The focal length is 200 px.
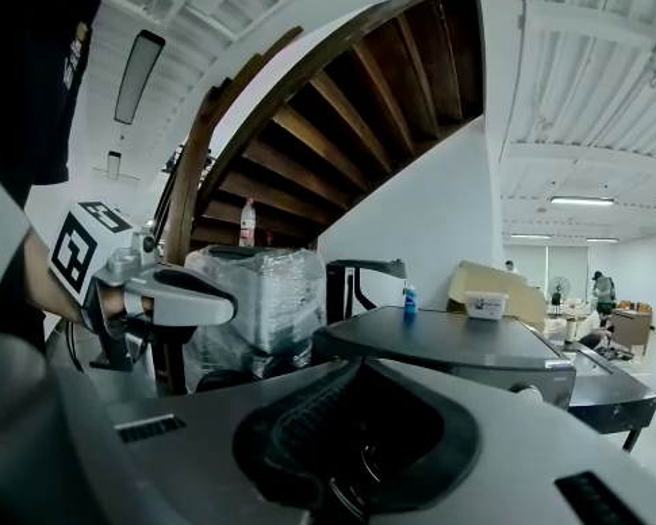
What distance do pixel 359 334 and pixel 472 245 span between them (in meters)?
1.52

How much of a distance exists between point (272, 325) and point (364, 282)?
2.548 ft

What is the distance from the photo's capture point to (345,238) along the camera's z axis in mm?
2064

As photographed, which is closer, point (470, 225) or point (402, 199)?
point (470, 225)

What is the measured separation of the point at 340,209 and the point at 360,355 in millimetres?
1792

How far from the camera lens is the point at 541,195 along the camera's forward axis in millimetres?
2436

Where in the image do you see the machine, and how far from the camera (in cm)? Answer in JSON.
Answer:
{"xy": [455, 336], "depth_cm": 46.0}

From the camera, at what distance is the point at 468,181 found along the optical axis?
145.5 cm

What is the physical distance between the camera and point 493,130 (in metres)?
1.30

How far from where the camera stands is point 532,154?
1477 millimetres

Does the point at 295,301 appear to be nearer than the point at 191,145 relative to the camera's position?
Yes

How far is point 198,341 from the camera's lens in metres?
0.82

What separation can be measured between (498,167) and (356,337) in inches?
109.89

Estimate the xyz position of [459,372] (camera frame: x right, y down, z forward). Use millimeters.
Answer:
(232, 206, 299)

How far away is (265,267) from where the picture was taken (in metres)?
0.78

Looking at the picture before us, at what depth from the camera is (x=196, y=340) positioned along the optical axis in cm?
82.3

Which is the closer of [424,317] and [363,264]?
[424,317]

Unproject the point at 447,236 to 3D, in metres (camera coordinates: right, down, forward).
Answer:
(1.020, -0.229, 1.565)
